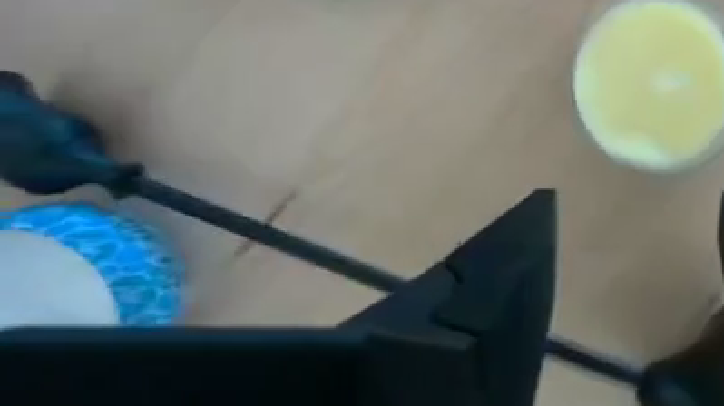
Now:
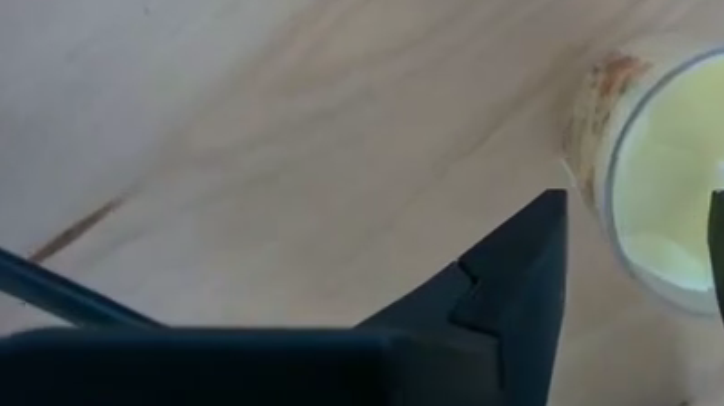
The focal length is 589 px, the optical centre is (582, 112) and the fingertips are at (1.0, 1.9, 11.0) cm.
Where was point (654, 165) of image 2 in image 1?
[607, 92]
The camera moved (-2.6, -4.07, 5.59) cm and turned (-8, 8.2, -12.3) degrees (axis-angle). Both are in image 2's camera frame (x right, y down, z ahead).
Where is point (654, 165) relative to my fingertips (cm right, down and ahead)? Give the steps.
Match in image 1: (607, 92)
Lens distortion: small
Corrected for the turn = (607, 92) rotated by (8, -8.2, 12.3) degrees = (535, 6)
Shift in y = 6 - 165 = -159 px
Pixels from centre = 6 - 112 = -106 px
Depth = (focal length * move down - pixels from centre * move ahead) / shift = (589 * (-4.07) - (-106) * 5.59) / (-159) = (-2397.23 - (-592.54)) / (-159) = -1804.69 / (-159) = 11.4 cm
Right of the camera = (x - centre x) * depth / focal length = (654 - 582) * 11.4 / 589 = 1.4 cm
Down from the camera = (y - centre y) * depth / focal length = (165 - 112) * 11.4 / 589 = 1.0 cm
Offset = (right, down, depth) - fingertips = (1.4, 1.0, 11.4) - (1.0, 1.9, 11.0) = (0.4, -0.9, 0.4) cm
Between the fingers? maybe
